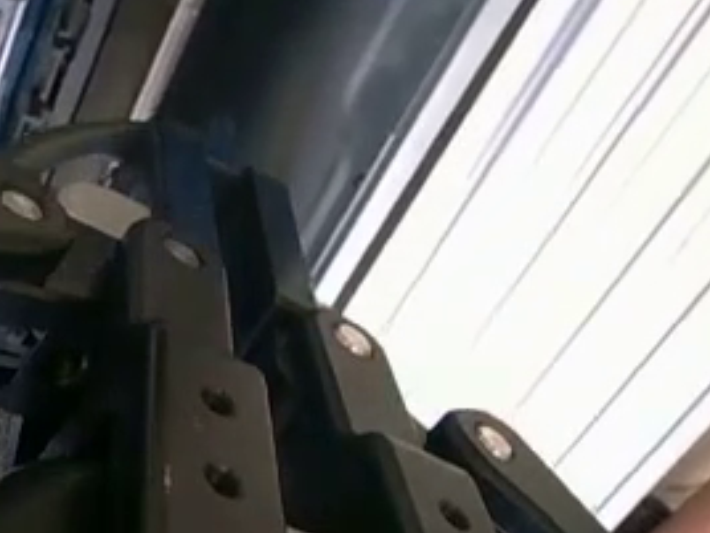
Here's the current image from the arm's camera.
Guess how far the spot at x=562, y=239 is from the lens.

42.5 cm

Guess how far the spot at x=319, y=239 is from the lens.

21.0 cm

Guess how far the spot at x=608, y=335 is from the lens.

46.3 cm

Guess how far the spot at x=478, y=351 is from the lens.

45.7 cm

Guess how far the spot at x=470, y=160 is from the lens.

39.6 cm

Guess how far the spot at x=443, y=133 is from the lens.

18.4 cm

